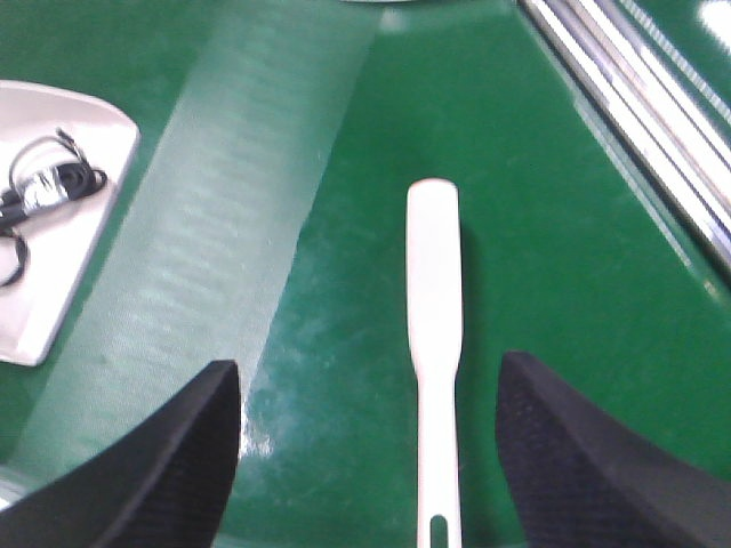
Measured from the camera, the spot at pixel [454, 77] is 53.6 centimeters away.
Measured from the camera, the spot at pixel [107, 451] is 8.0 centimeters away.
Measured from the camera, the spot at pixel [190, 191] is 49.5 centimeters away.
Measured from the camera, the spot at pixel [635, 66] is 53.6 centimeters away.
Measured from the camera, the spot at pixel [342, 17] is 56.5 centimeters away.
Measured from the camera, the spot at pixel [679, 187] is 48.6 centimeters away.
